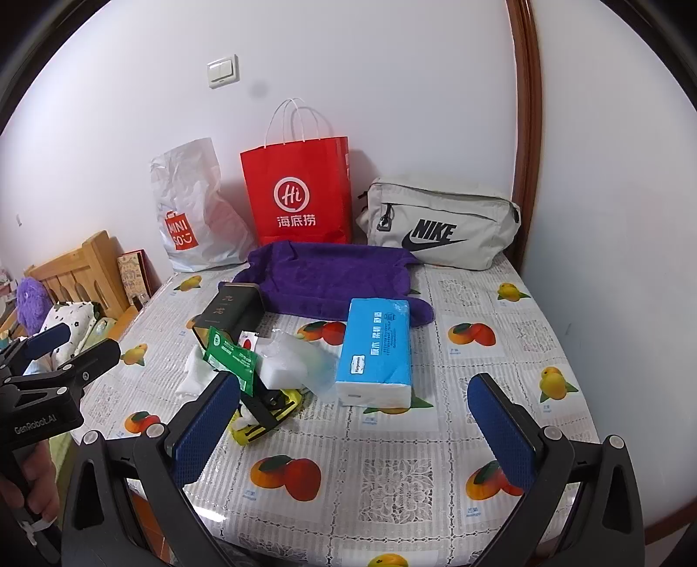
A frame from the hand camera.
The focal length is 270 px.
Question: If you measured straight from pixel column 513, row 171 to pixel column 365, row 312 with a ruler, what would you get in cm?
Answer: ~62.8 cm

Question: If you measured straight from pixel column 431, row 450 to pixel column 264, row 360 with a ruler, what would you get in cm?
Answer: ~22.6 cm

Question: If you measured straight from pixel column 559, row 323 to pixel column 402, row 224 with a ruler, what would you get in cm?
Answer: ~47.1 cm

Question: Is pixel column 402, row 224 in excess of 120 cm from the lens?
Answer: Nope

Question: Give the depth of pixel column 365, row 312 relative to the camera. Give it in cm.
Answer: ~38.4 cm

Question: Compared with pixel column 264, row 360, is pixel column 456, row 474 closer to the camera?
Answer: Yep

